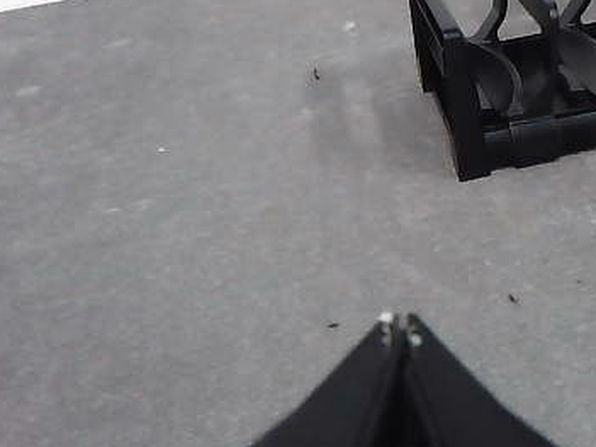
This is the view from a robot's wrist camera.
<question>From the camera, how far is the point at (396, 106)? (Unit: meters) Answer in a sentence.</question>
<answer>The camera is separated from the point at (396, 106) by 0.466 m.</answer>
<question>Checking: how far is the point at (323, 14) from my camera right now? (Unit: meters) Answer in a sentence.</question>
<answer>The range from the camera to the point at (323, 14) is 0.619 m.</answer>
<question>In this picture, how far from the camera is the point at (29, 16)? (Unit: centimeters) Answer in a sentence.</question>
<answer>The camera sees the point at (29, 16) at a depth of 75.4 cm.</answer>
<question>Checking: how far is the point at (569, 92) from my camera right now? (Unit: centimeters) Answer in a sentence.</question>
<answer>The point at (569, 92) is at a depth of 41.4 cm.</answer>
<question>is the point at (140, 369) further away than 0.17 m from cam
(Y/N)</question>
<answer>Y</answer>
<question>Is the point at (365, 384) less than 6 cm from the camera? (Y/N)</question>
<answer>N</answer>
